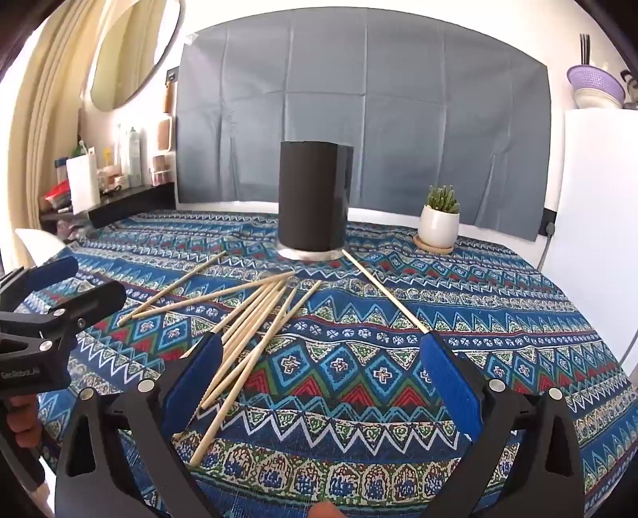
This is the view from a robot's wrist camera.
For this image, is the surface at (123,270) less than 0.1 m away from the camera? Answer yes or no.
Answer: no
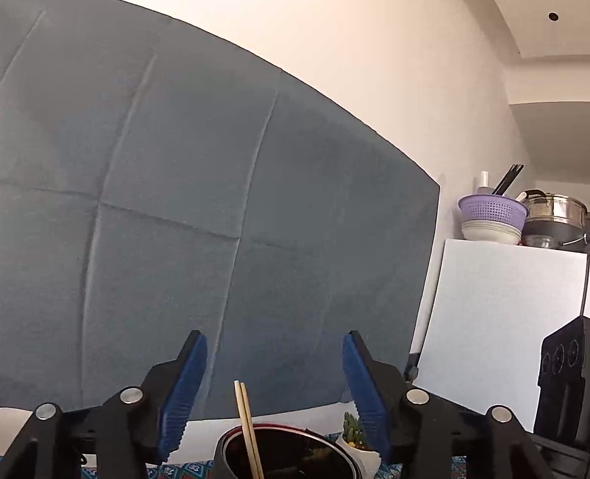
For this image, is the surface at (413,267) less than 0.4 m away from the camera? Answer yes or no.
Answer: no
